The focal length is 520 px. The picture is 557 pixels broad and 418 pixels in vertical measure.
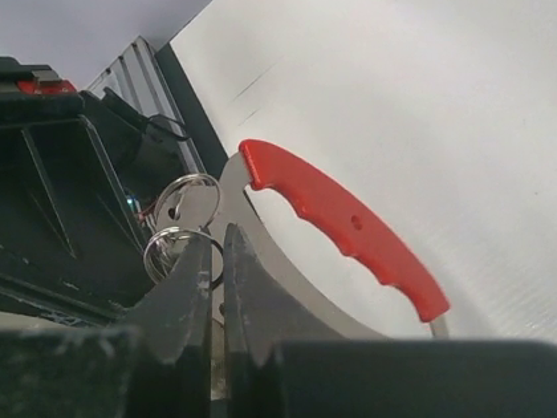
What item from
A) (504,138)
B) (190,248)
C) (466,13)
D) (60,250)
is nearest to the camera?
(190,248)

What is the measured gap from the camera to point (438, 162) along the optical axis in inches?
16.04

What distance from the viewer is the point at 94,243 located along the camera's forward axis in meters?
0.156

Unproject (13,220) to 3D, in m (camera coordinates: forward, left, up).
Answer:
(0.146, 0.078, -0.004)

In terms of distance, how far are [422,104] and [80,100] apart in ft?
1.079

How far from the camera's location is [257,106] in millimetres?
554

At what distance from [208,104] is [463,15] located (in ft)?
0.953

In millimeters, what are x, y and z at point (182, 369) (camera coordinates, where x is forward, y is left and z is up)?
(44, 8, -14)

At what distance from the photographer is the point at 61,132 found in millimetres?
168

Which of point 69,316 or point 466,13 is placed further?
point 466,13

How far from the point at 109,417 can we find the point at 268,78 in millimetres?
555

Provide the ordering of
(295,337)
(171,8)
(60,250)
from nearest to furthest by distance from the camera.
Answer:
(295,337) → (60,250) → (171,8)

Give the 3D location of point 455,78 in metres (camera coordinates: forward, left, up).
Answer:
(0.430, -0.143, 0.106)

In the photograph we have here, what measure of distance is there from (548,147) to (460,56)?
11.4 centimetres

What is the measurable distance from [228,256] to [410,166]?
0.324 m

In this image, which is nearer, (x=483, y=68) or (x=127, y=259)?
(x=127, y=259)

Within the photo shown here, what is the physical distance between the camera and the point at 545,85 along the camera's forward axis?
385 millimetres

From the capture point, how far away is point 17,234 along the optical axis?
14.3 centimetres

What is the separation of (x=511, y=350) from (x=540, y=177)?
0.363 metres

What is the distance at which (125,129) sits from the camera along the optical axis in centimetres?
48.8

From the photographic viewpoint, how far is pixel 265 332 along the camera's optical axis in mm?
78

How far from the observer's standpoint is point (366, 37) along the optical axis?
1.663 feet
